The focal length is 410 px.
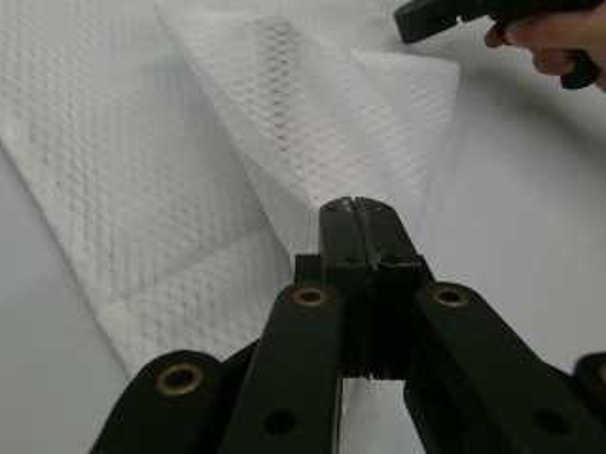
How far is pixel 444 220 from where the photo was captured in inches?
9.70

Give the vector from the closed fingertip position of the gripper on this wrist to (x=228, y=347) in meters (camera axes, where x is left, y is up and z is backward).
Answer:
(0.044, -0.050, -0.065)

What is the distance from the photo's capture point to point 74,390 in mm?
154

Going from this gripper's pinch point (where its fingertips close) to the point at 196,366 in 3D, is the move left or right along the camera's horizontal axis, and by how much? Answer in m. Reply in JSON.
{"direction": "left", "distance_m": 0.029}

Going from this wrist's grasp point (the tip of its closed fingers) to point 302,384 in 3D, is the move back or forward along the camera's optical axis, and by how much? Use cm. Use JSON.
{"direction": "back", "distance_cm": 5.4}

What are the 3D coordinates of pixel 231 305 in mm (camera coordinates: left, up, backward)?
(32, -35, -186)

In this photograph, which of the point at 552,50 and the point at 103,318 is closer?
the point at 103,318

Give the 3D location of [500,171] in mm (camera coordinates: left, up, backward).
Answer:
(-139, 39, -283)

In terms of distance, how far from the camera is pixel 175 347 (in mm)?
171

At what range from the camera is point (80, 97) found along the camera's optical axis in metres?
0.21

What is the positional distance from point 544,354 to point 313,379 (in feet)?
0.71

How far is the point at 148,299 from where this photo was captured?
0.581ft

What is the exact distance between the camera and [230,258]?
0.20 m

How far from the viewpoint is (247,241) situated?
203 millimetres

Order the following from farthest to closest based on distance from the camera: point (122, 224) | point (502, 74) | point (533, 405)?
point (502, 74)
point (122, 224)
point (533, 405)

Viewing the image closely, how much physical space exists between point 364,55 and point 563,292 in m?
0.20

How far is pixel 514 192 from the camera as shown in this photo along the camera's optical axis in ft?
0.91

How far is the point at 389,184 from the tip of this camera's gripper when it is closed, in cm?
12.7

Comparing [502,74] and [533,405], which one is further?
[502,74]

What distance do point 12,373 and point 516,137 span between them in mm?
332

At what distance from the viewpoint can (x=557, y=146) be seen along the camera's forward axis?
0.32 meters

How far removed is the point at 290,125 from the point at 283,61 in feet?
0.14

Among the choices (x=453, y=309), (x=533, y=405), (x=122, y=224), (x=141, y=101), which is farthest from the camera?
(x=141, y=101)

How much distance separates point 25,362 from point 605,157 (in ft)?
1.33

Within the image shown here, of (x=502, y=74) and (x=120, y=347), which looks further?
(x=502, y=74)

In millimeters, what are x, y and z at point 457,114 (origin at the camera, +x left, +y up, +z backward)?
(-114, 83, -299)

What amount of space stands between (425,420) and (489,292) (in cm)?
17.8
